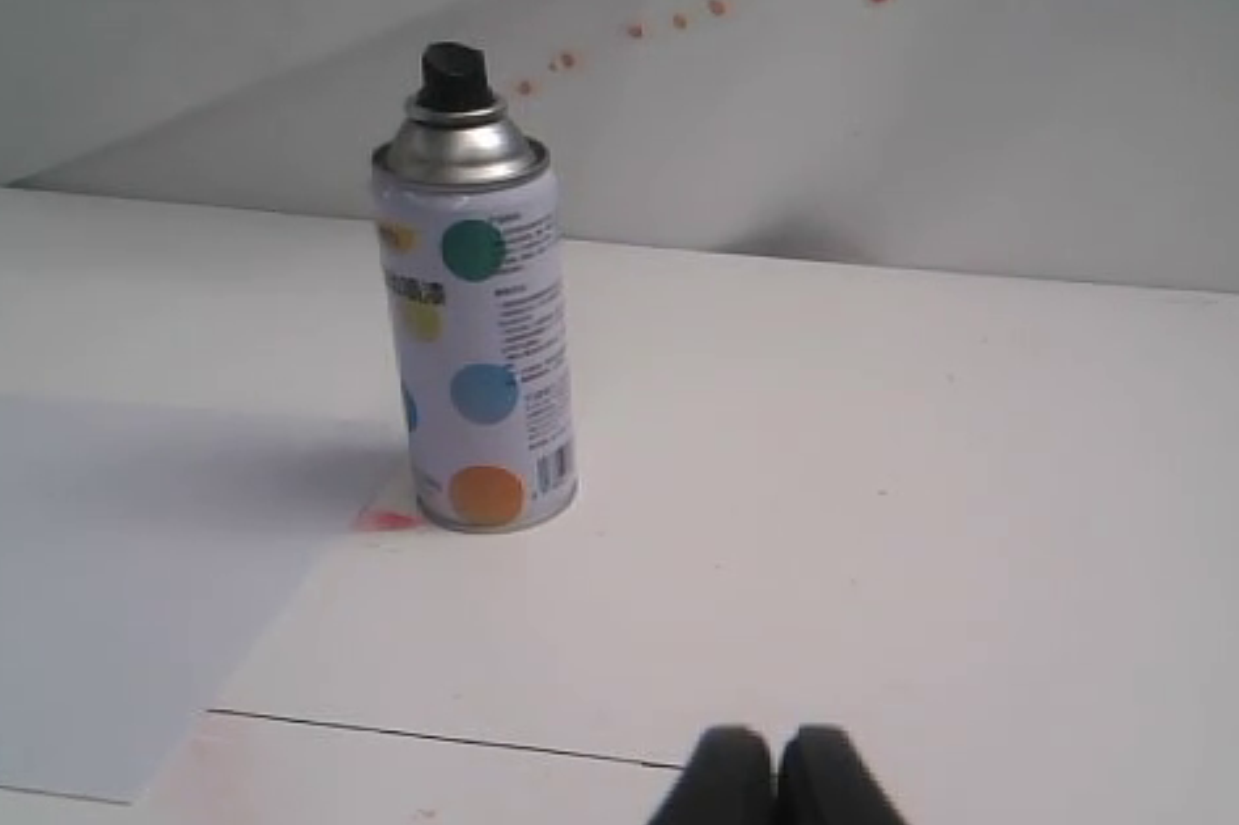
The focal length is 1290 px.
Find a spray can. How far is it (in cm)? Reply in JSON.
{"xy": [472, 339], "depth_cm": 43.9}
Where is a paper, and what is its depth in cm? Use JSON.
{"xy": [77, 593], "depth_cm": 44.5}
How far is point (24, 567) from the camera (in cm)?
45.7
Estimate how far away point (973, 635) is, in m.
0.440
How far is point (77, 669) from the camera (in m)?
0.412
